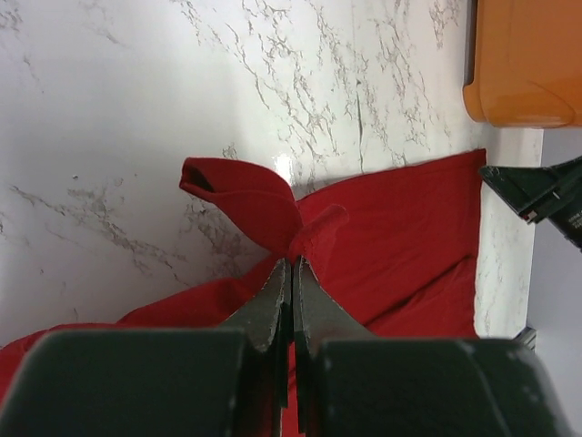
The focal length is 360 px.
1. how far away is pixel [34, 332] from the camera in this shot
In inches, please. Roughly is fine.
9 inches or so.
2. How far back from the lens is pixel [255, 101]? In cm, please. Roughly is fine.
About 29 centimeters from the camera.
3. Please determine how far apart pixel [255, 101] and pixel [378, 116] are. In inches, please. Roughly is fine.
They're about 6 inches apart.
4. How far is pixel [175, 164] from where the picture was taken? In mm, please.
Roughly 262 millimeters from the viewpoint.
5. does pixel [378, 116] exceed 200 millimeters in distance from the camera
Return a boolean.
True
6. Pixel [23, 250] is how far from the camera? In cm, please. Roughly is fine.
Depth: 21 centimeters.
